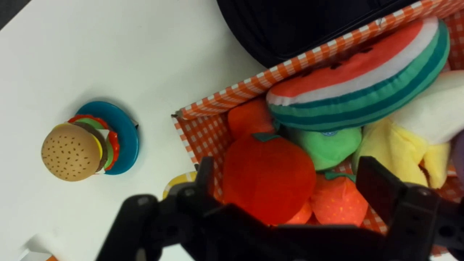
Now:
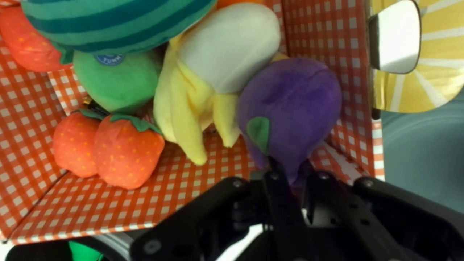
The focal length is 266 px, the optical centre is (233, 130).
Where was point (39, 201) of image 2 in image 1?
hidden
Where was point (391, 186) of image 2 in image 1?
on the gripper
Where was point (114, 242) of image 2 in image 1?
out of view
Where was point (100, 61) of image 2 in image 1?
[324, 134]
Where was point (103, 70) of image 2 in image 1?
[327, 141]
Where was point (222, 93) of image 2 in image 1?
[437, 144]
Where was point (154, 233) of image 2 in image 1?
on the gripper
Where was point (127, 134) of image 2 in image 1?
[351, 188]
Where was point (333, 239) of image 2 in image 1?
on the gripper
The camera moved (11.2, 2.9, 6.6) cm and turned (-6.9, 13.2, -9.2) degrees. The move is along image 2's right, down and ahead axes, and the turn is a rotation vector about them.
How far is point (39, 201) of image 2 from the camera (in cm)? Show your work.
In image 1: hidden, so can't triangulate
Estimated depth ≈ 21.6 cm
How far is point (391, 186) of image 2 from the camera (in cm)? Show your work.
In image 1: it moves with the camera, so can't triangulate
Estimated depth ≈ 11.9 cm
